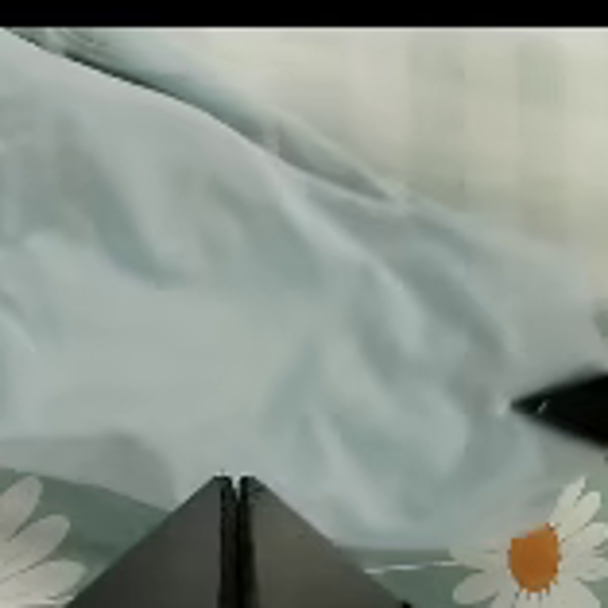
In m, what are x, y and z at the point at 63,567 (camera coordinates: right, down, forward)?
(-0.093, 0.102, 0.351)

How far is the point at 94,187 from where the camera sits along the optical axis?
381 mm

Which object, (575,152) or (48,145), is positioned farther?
(575,152)

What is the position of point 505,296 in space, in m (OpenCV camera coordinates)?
(0.106, -0.004, 0.500)

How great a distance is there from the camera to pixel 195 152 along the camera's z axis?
1.340ft

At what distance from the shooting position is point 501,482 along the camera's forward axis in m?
0.480

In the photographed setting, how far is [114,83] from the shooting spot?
39.1 cm

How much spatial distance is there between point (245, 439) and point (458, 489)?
4.89 inches

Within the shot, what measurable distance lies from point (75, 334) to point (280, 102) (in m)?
0.150

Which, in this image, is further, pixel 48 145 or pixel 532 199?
pixel 532 199

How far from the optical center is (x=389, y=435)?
44.6cm

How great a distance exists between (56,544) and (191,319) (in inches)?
4.29

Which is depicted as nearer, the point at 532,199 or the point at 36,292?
the point at 36,292

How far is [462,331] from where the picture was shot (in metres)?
0.480

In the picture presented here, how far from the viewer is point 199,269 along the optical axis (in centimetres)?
40.2

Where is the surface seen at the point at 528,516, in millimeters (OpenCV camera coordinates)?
(117, 111, 487)

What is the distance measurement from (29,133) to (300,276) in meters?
0.136

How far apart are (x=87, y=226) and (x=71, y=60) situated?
2.81 inches

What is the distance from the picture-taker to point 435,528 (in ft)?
1.487

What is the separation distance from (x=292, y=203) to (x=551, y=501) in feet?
0.704

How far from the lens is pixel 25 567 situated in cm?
34.3
